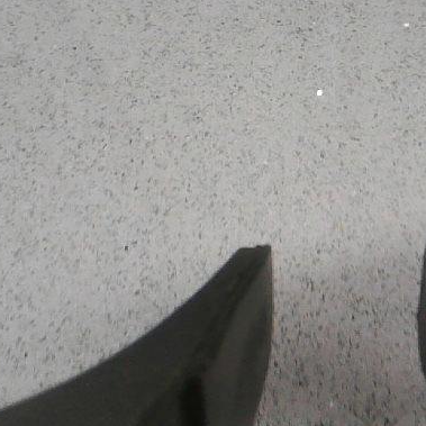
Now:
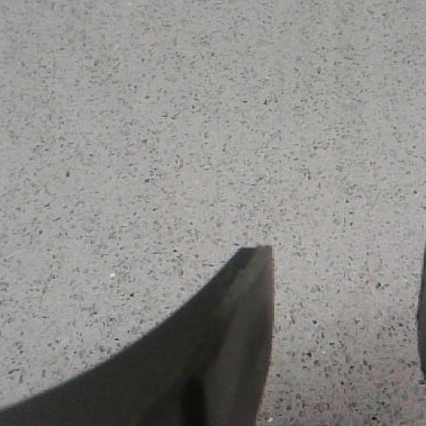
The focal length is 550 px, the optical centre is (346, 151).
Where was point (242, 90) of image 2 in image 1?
[239, 179]
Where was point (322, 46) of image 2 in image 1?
[326, 123]
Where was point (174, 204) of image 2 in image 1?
hidden
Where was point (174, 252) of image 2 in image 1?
hidden
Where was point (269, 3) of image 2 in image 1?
[268, 68]
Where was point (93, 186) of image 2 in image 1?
[82, 298]
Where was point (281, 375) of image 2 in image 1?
out of view
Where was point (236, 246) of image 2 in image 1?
hidden
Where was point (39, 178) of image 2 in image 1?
[25, 288]
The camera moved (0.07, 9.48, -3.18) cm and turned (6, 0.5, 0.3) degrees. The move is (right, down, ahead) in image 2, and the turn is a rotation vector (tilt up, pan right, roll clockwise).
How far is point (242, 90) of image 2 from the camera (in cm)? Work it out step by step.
Same point in image 1: (239, 179)
Lens distortion: small
With the camera's turn undone = (239, 179) rotated by (-6, -0.5, -0.3) degrees = (233, 238)
Disparity in y = 238 − 90 = 148 px
Pixels from centre = 238 − 151 = 87 px
Depth = (focal length × move down − pixels from centre × move ahead) ÷ disparity = (550 × 9.48 − 87 × (-3.18)) ÷ 148 = (5214 − (-276.66)) ÷ 148 = 5490.66 ÷ 148 = 37.1 cm
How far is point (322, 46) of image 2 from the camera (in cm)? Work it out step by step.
Same point in image 1: (326, 123)
Lens distortion: small
With the camera's turn undone = (326, 123) rotated by (-6, -0.5, -0.3) degrees = (321, 181)
Disparity in y = 181 − 46 = 135 px
Pixels from centre = 181 − 151 = 30 px
Depth = (focal length × move down − pixels from centre × move ahead) ÷ disparity = (550 × 9.48 − 30 × (-3.18)) ÷ 135 = (5214 − (-95.4)) ÷ 135 = 5309.4 ÷ 135 = 39.3 cm
